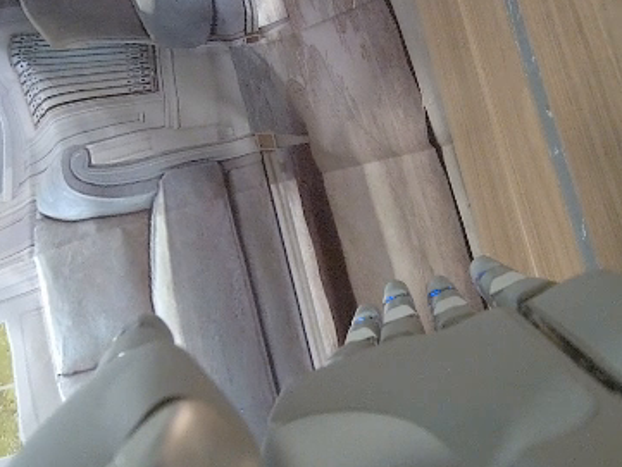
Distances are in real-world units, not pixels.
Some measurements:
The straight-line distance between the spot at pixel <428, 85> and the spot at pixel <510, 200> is 9.5 inches.
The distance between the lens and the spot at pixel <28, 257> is 19.9 inches.
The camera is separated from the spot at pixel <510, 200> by 13.6 inches.
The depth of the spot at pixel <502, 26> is 11.2 inches.
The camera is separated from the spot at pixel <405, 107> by 20.8 inches.
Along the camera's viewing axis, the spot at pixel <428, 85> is 20.7 inches out.
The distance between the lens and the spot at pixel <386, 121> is 20.6 inches.
